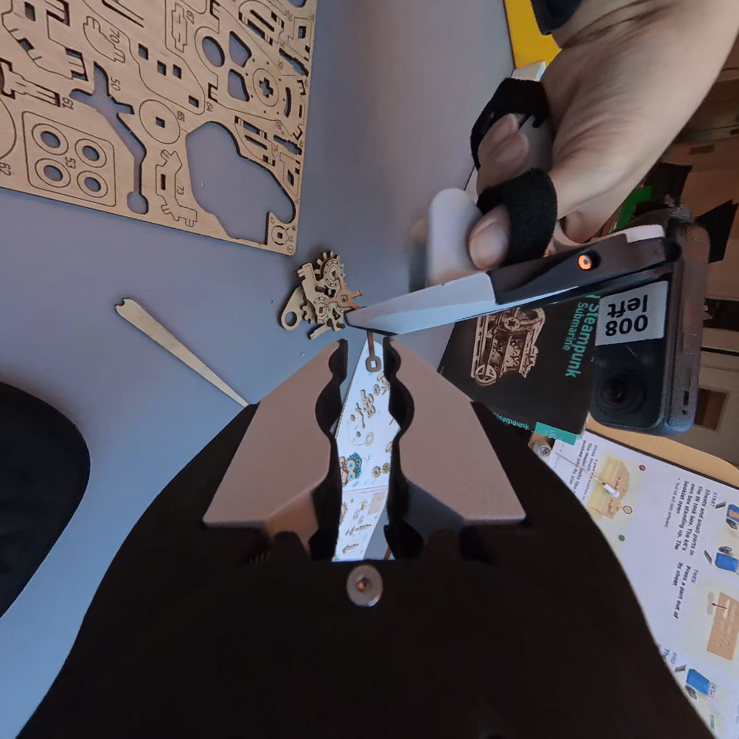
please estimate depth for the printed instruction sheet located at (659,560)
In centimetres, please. Approx. 34.9 cm.
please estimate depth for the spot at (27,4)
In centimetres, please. Approx. 10.3 cm.
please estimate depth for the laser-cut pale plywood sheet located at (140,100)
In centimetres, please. Approx. 12.9 cm.
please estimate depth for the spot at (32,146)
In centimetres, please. Approx. 11.0 cm.
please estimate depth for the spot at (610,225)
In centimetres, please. Approx. 163.0 cm.
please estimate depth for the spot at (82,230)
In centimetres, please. Approx. 12.7 cm.
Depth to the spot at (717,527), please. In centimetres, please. Approx. 34.6 cm.
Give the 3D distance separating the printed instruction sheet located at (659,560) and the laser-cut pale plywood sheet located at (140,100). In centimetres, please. Approx. 57.8 cm.
